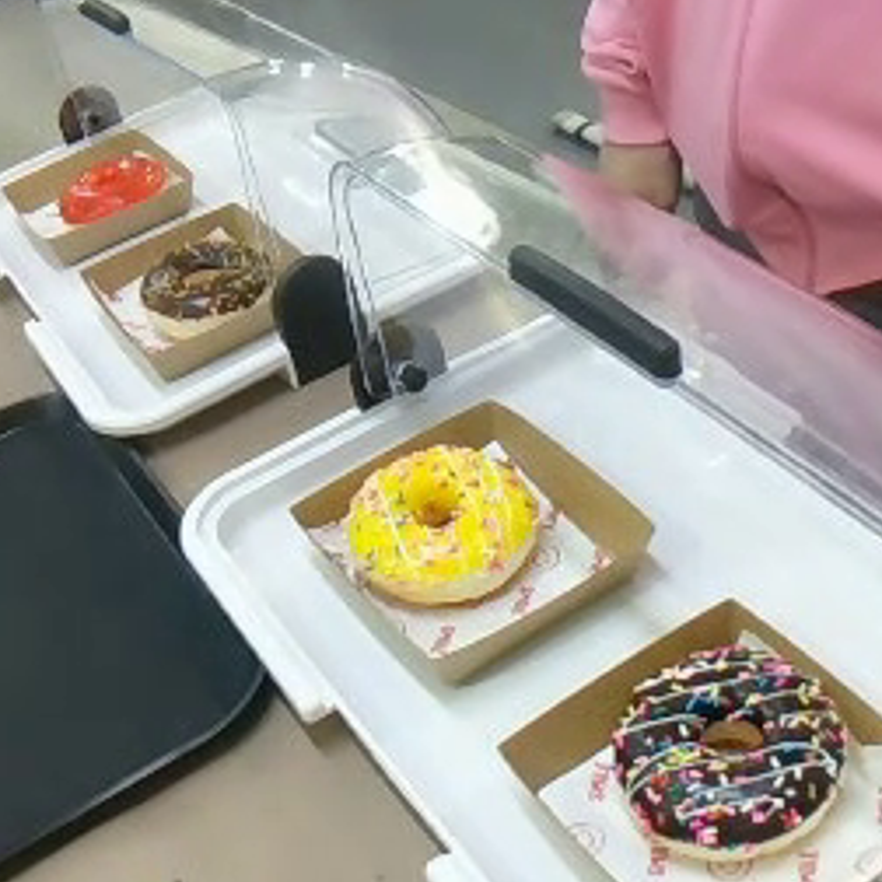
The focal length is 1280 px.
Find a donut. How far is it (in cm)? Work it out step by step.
Position in the image: (729, 743)
Edges: (632, 803), (832, 703)
Apparent size = sqrt((832 - 632)^2 + (803 - 703)^2) = 224 px
Physical size ≈ 8.9 cm
Depth = focal length * physical size / apparent size = 1280 * 8.9 / 224 = 50.9 cm
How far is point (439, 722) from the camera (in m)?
0.561
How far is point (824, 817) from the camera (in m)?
0.458
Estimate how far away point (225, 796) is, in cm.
56.5
